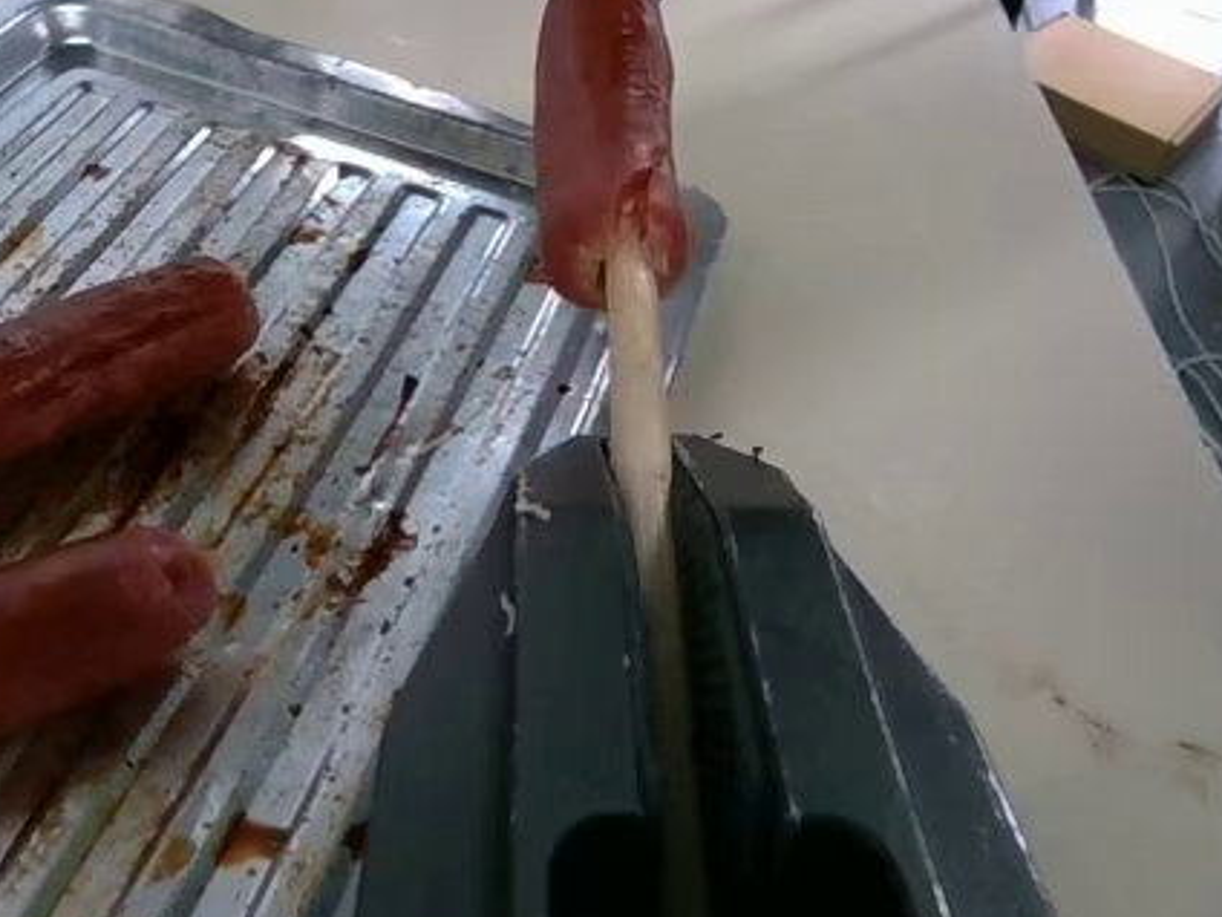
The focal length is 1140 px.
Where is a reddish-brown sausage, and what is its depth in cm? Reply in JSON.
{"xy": [606, 185], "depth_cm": 11.5}
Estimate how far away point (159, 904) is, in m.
0.113
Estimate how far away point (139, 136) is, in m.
0.203
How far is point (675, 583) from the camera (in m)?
0.081
